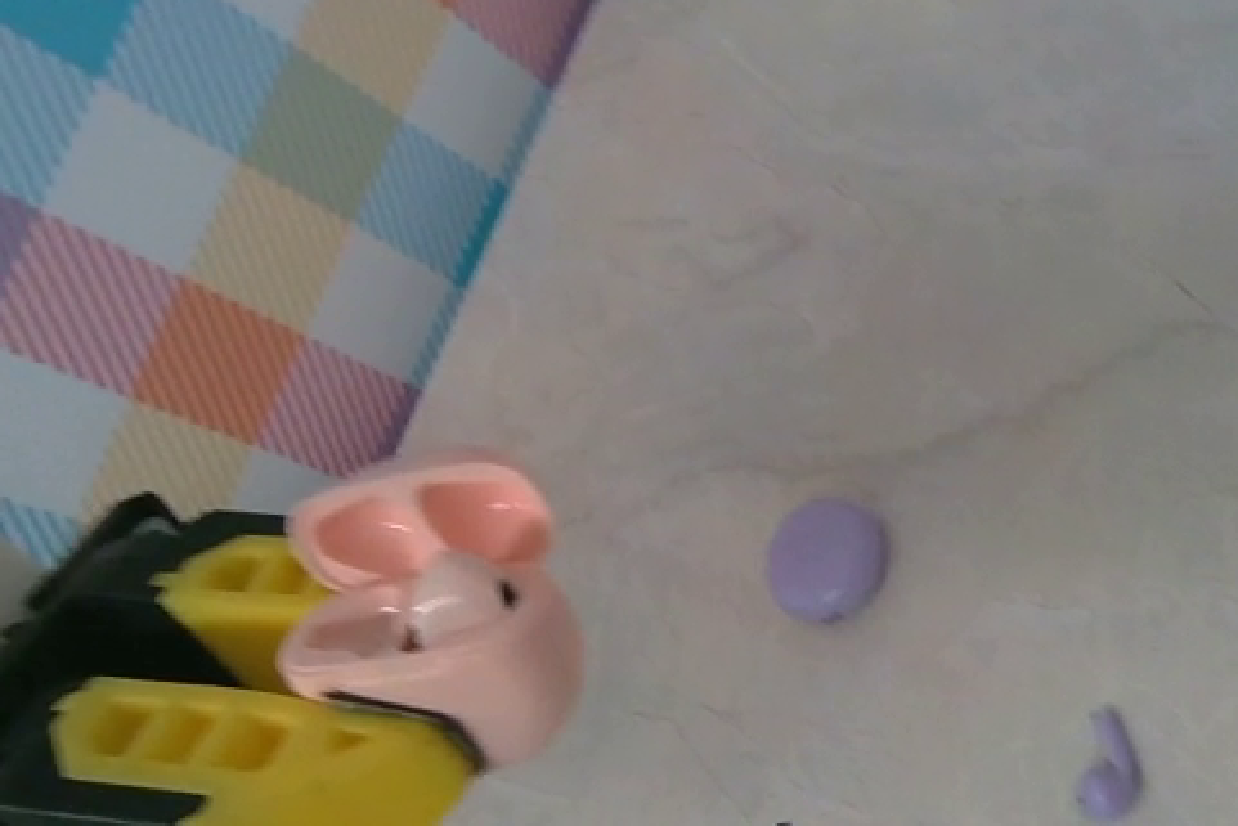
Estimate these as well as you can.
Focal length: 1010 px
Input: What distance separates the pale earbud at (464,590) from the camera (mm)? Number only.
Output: 148
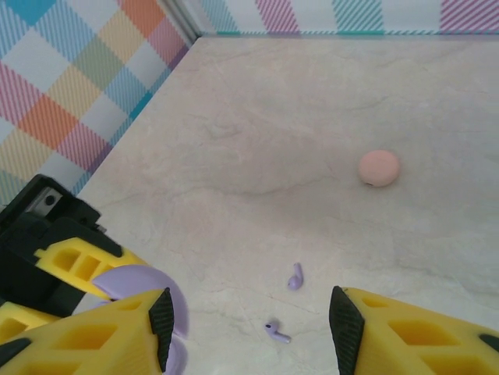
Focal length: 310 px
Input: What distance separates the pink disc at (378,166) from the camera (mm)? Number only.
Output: 382
